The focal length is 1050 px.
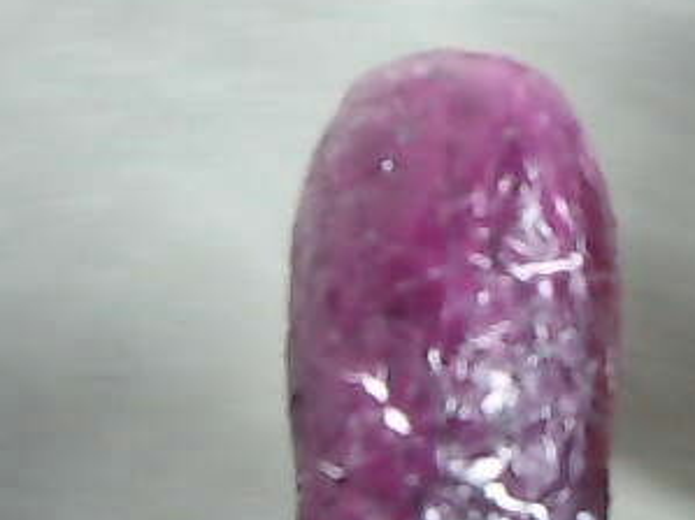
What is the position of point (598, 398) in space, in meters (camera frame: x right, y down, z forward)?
(0.023, 0.013, 0.095)

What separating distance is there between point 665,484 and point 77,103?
28.4cm

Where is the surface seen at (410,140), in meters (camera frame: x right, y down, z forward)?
(0.006, -0.011, 0.095)

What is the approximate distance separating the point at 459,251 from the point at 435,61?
0.02 m

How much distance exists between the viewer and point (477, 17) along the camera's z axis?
46.0cm

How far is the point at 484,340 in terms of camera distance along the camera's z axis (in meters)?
0.09

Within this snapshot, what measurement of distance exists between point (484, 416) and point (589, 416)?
0.035 ft

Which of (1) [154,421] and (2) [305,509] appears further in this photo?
(1) [154,421]

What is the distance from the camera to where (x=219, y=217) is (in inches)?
16.86

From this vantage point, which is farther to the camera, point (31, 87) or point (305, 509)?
point (31, 87)

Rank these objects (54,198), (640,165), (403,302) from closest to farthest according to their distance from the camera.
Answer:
(403,302) < (640,165) < (54,198)

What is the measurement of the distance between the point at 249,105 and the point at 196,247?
0.07 m

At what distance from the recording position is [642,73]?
1.425 ft

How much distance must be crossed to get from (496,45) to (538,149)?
370 millimetres

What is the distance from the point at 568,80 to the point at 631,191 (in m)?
0.06

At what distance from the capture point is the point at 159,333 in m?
0.41

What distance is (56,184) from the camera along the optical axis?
443mm

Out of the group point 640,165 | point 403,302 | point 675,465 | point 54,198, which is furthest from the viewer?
point 54,198

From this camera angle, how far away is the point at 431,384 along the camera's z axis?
9.0cm

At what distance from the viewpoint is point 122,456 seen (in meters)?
0.39

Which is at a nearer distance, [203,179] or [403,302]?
[403,302]

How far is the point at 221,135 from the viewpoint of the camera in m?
0.45

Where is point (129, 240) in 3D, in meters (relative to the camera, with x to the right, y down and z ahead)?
(-0.085, -0.007, 0.427)
